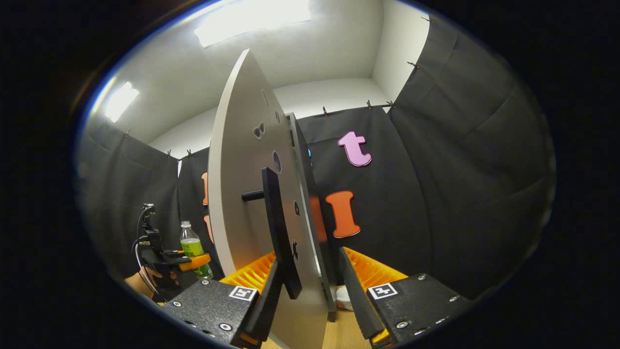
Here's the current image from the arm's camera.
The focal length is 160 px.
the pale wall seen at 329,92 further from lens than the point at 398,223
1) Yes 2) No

1

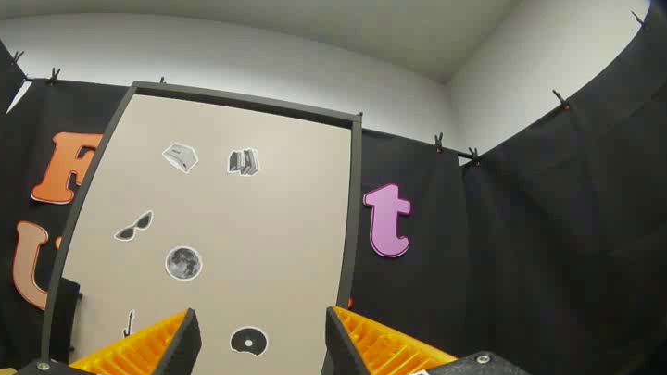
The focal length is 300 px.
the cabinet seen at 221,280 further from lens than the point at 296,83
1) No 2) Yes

1

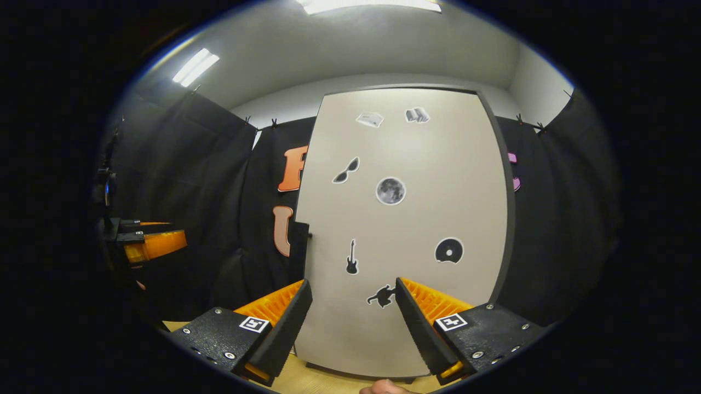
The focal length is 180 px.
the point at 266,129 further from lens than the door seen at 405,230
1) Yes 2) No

1

